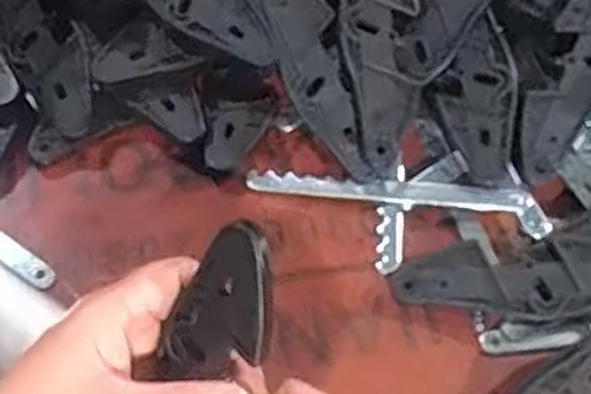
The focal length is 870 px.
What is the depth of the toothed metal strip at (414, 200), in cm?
46.1
